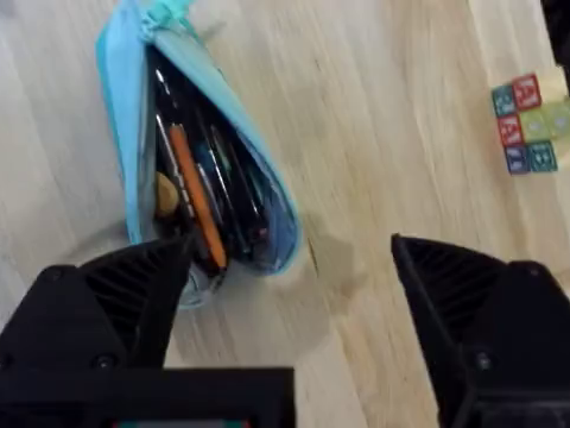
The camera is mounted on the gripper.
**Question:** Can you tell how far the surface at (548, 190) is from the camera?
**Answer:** That's 455 mm.

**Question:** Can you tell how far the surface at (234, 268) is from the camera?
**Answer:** That's 376 mm.

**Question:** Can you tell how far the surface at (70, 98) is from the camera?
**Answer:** That's 342 mm.

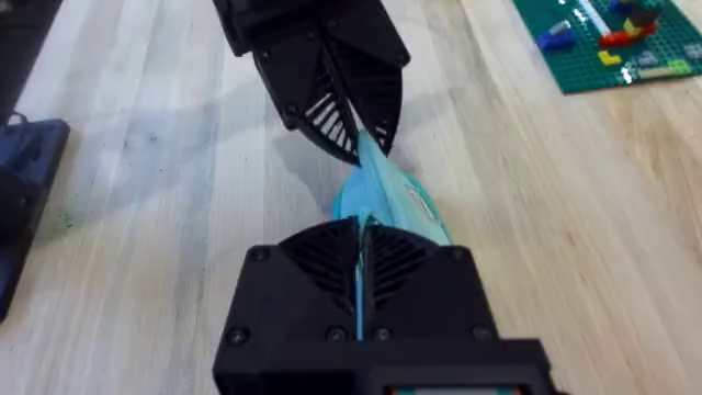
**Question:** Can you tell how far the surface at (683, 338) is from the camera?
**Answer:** That's 265 mm.

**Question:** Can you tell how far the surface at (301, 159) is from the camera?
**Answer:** That's 362 mm.

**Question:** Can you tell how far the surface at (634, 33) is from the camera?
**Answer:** That's 391 mm.

